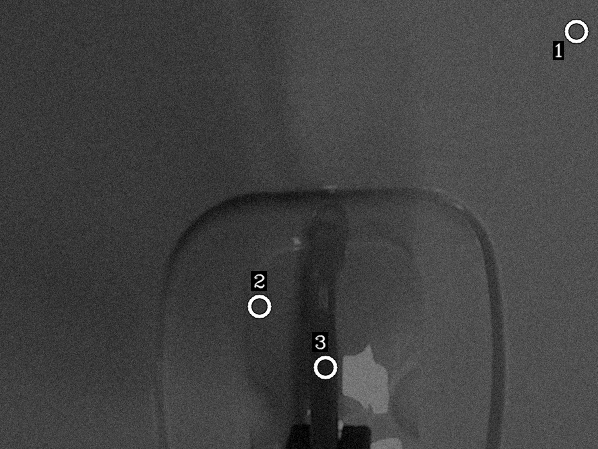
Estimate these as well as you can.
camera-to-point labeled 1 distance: 0.207 meters
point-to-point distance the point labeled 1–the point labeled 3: 0.141 meters
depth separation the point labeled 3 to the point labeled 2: 0.036 meters
